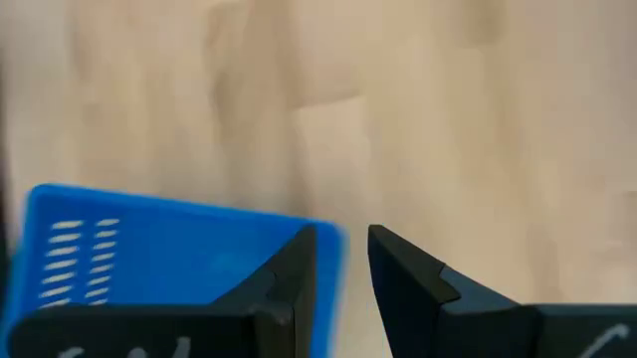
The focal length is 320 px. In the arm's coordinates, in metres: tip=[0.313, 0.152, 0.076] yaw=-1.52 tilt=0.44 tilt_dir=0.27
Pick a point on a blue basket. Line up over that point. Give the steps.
Blue basket: pixel (120, 249)
Going straight down, the gripper lands at: (349, 222)
Gap right in the image ≈ -0.144 m
Gap up in the image ≈ -0.019 m
Image right, in the arm's axes = (cos(yaw), sin(yaw)) = (cos(-1.52), sin(-1.52)) = (0.051, -0.999)
Image up, in the arm's axes = (-sin(yaw), cos(yaw)) = (0.999, 0.051)
Move = gap right · image right + gap up · image up = -0.144 · (0.051, -0.999) + (-0.019) · (0.999, 0.051) = (-0.026, 0.143) m
Target = tip + move = (0.313, 0.152) + (-0.026, 0.143) = (0.287, 0.295) m
Distance to move = √((-0.026)² + 0.143²) = 0.145 m
Lined up before the move (within 0.02 m)? 0.145 ≥ 0.02, so no
